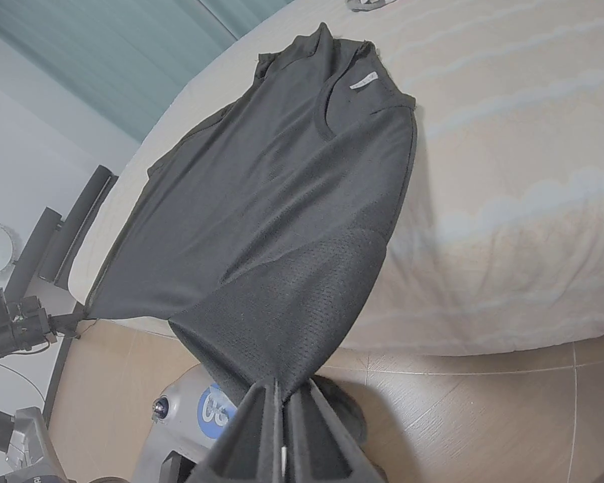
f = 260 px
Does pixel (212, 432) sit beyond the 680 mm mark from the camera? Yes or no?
no
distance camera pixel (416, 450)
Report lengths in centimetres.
Its depth is about 37.3 cm.
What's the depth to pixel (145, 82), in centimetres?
About 174.0 cm.
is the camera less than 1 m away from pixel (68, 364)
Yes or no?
no
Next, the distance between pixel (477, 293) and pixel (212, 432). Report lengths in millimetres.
I'd say 399 mm.
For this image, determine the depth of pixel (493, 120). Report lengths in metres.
It's about 0.145 m away.
